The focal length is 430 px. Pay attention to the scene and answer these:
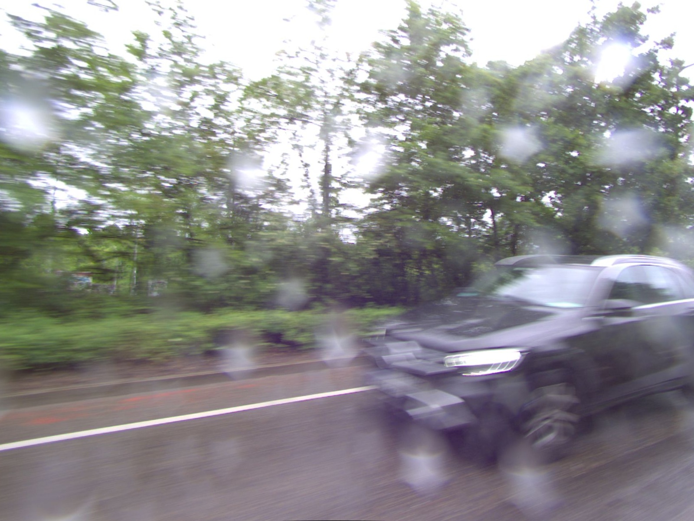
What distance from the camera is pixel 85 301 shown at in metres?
6.76

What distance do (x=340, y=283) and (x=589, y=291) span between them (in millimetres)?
4126

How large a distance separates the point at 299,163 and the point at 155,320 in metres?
7.03

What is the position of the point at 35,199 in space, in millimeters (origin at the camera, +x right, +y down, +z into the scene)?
(-4039, -752, 5438)

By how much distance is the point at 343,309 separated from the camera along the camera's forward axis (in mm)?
7620

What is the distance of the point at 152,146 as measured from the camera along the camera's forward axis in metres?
7.93

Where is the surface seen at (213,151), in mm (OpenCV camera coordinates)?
(-2468, -1921, 7817)

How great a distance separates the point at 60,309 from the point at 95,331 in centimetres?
175

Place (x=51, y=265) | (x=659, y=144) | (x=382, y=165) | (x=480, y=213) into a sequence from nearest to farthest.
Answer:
(x=51, y=265) → (x=382, y=165) → (x=659, y=144) → (x=480, y=213)

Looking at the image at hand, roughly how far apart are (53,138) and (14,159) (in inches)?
34.3

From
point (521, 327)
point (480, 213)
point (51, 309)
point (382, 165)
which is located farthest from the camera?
point (480, 213)

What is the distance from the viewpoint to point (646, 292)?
489 cm

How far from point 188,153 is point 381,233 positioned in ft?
13.4

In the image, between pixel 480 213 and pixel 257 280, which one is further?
pixel 480 213

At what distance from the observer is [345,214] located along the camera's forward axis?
987 cm

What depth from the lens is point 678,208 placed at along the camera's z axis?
10.7m

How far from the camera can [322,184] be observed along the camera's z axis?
36.0 ft

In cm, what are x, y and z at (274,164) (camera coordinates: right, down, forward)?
(-205, -258, 1196)

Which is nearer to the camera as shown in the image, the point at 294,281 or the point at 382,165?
the point at 294,281

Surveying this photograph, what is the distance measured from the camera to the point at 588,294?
5754 millimetres

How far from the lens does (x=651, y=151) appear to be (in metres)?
10.2

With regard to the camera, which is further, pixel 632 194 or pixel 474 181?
pixel 632 194

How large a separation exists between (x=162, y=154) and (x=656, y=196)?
1233 centimetres
